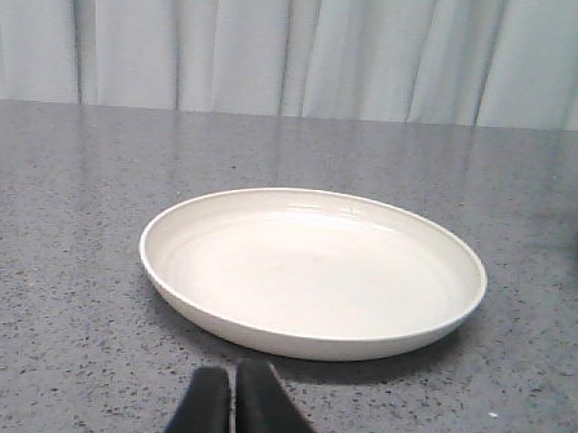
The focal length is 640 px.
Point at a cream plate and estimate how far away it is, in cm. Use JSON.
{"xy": [314, 269], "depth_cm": 39.7}
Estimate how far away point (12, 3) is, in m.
0.74
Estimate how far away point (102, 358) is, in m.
0.31
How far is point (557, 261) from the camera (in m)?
0.44
